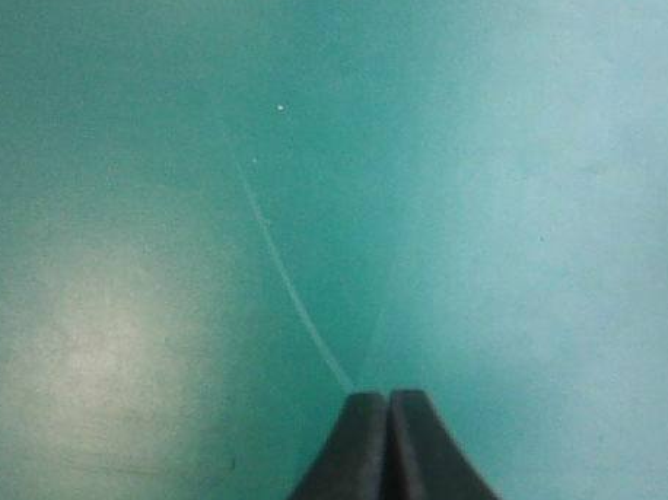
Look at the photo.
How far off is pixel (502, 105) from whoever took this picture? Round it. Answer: 20 centimeters.
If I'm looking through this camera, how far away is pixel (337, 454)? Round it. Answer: 9 centimeters.
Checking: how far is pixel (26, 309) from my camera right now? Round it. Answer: 20 centimeters.
